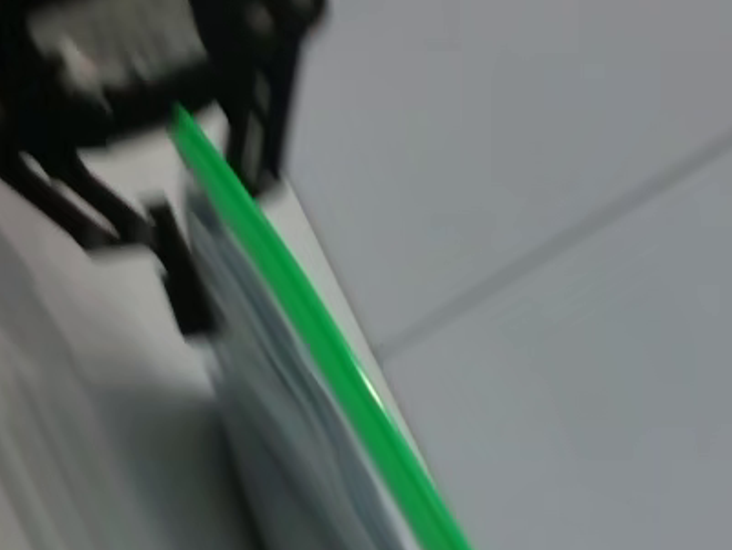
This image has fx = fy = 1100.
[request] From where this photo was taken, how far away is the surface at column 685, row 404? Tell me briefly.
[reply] Its depth is about 56.1 cm.
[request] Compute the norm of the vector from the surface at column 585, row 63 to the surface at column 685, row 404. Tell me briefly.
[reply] Roughly 22.9 cm in a straight line.
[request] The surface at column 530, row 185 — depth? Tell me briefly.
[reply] That's 66.1 cm.
